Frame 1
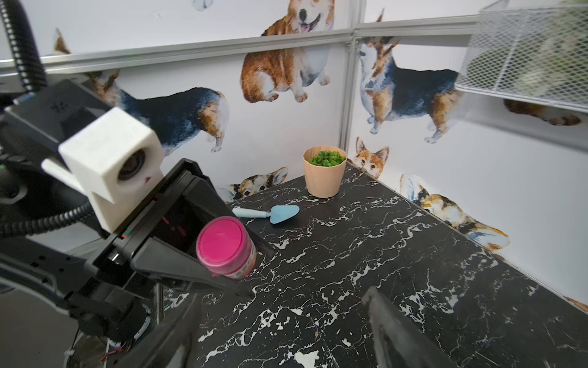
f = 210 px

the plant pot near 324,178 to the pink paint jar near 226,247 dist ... 51 cm
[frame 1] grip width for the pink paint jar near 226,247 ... 4 cm
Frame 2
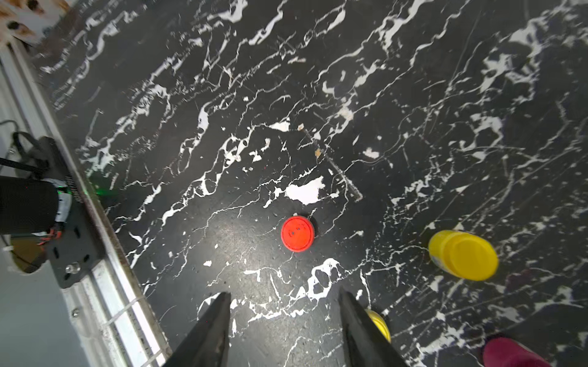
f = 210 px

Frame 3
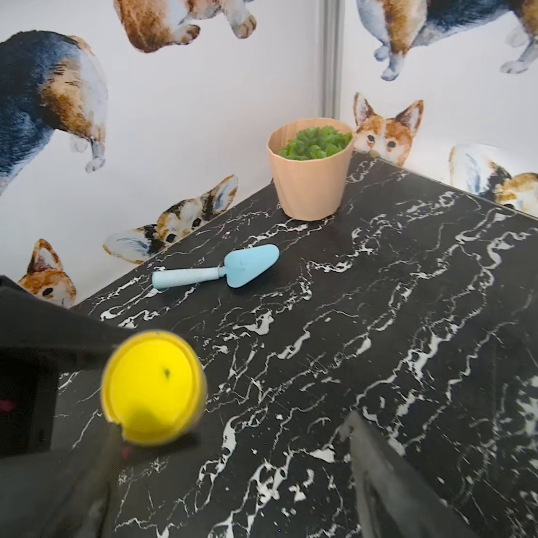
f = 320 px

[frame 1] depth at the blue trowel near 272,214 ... 61 cm
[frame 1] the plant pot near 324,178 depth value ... 60 cm
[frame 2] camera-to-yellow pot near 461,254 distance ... 15 cm
